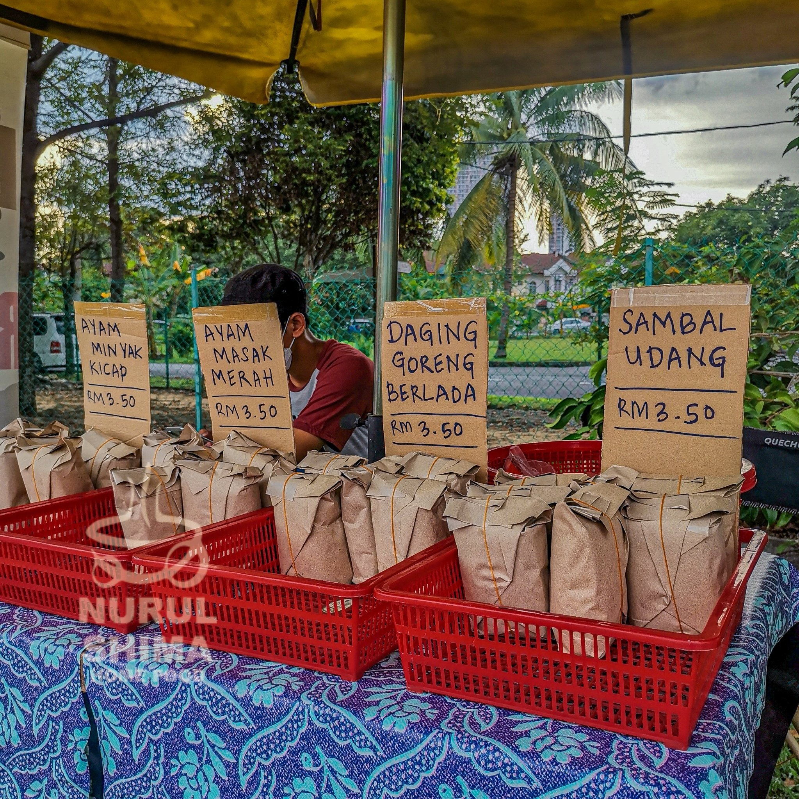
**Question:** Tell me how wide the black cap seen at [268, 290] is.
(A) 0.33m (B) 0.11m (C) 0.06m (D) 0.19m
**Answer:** (D) 0.19m

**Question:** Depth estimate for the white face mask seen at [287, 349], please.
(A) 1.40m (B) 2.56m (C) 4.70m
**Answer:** (B) 2.56m

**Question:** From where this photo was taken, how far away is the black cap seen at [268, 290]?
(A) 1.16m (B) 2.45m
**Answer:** (B) 2.45m

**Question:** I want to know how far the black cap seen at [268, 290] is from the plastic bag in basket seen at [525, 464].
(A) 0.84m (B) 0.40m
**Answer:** (A) 0.84m

